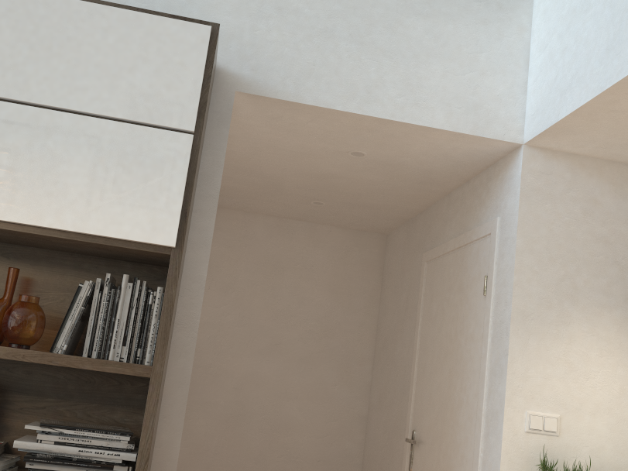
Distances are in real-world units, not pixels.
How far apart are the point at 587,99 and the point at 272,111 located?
47.3 inches

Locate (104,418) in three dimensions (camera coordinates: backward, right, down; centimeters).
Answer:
(-237, -73, 64)

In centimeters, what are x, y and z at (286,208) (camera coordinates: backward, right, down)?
(-442, -17, -17)

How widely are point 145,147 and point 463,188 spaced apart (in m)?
1.79

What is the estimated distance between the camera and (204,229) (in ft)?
8.42

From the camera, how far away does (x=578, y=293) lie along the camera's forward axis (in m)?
2.79

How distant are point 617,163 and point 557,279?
583 millimetres

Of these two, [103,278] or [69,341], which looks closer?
[69,341]

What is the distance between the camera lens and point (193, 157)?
2273 mm

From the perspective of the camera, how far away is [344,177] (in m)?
3.62

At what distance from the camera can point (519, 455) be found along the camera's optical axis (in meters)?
2.62

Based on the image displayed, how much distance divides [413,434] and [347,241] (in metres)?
1.56

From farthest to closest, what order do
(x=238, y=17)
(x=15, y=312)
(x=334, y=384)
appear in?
(x=334, y=384) → (x=238, y=17) → (x=15, y=312)

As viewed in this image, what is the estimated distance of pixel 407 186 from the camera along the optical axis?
11.9ft

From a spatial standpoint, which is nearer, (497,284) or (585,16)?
(585,16)

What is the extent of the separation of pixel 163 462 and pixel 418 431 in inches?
62.1

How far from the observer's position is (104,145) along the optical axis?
2211 mm

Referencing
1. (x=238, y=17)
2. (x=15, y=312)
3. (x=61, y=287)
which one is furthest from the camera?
(x=238, y=17)

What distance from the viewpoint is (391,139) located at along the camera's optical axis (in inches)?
118

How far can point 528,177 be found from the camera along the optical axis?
284 cm

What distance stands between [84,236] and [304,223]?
2.63 meters

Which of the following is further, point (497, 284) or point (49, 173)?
point (497, 284)

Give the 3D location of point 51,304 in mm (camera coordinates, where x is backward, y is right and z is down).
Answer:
(-2403, -929, 245)
